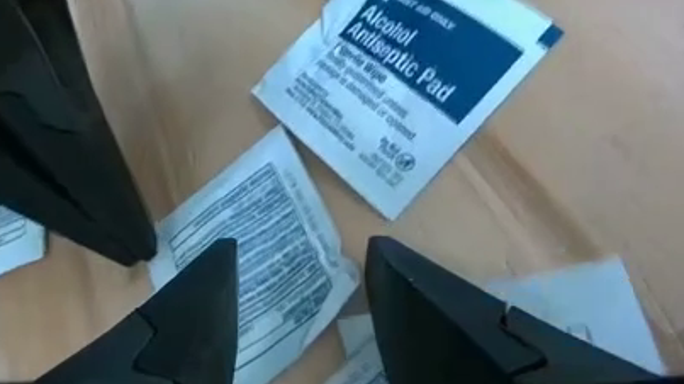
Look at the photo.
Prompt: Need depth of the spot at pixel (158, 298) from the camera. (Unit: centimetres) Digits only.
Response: 7.6

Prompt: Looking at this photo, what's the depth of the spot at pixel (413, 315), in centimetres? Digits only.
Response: 9.2

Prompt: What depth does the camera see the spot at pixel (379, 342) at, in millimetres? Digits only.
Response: 107

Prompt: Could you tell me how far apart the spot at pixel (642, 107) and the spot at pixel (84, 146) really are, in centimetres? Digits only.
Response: 10.8

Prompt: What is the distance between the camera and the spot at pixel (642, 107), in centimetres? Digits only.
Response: 10.2

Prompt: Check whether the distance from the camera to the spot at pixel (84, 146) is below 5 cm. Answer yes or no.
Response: no

